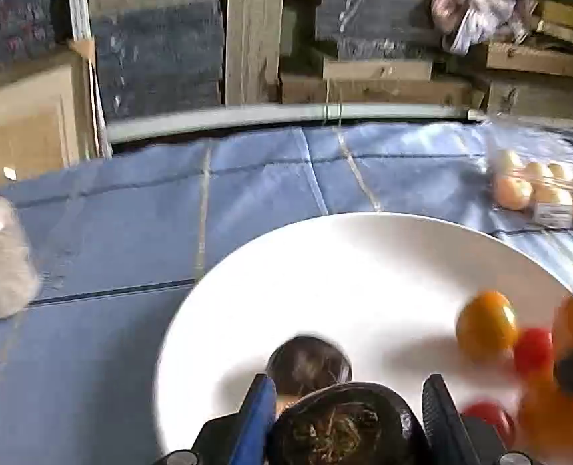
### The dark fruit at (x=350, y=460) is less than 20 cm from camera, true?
yes

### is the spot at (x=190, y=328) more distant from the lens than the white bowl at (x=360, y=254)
no

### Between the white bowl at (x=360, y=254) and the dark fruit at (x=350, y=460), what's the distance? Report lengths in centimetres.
20.6 cm

